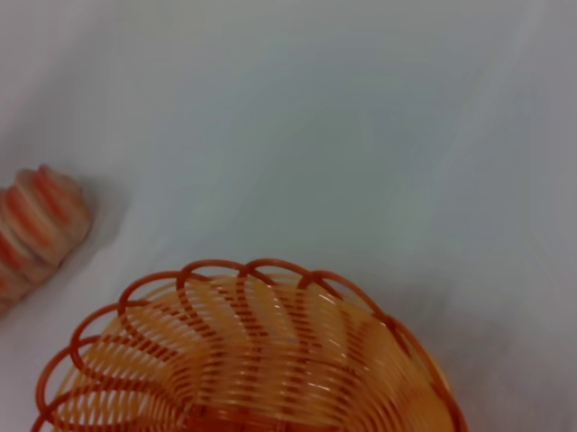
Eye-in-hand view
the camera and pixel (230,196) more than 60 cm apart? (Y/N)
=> N.
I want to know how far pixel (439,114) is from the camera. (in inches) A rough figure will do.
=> 11
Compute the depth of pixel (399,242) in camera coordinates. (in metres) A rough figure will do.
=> 0.26
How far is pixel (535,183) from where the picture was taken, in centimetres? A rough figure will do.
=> 25
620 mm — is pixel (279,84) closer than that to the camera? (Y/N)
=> Y.
